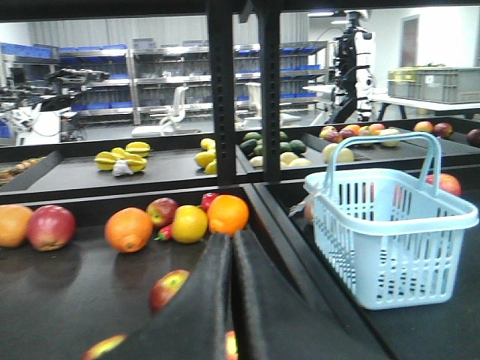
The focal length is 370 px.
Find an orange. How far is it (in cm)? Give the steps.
Location: (129, 228)
Edges: (118, 250), (139, 208)
Size in the image = √((139 - 118)² + (250 - 208)²) = 47 px
Physical size ≈ 9.4 cm
Distance from the camera = focal length · physical size / size in the image = 370 · 9.4 / 47 = 74.0 cm
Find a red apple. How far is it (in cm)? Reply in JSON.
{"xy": [162, 208], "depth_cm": 86.6}
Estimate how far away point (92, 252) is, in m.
0.80
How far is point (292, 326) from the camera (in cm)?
6.8
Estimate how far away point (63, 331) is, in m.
0.56
